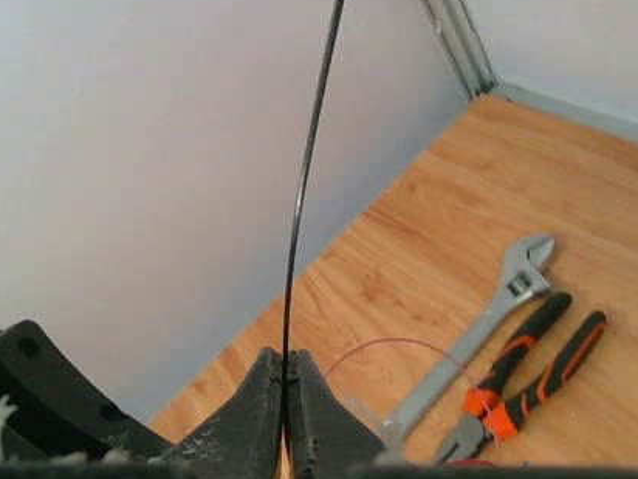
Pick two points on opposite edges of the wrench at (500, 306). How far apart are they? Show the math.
Real span: about 21.1 cm
Opposite edges: (418, 424), (550, 237)
Span in pixels = sqrt((550 - 418)^2 + (424 - 237)^2) = 229 px
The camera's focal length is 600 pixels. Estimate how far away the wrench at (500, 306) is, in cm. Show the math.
Depth = focal length * real span / span in pixels = 600 * 21.1 / 229 = 55.3 cm
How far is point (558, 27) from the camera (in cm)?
59.5
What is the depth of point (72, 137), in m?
0.594
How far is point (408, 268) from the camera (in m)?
0.651
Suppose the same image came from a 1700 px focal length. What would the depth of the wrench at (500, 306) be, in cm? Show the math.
Depth = focal length * real span / span in pixels = 1700 * 21.1 / 229 = 156.6 cm
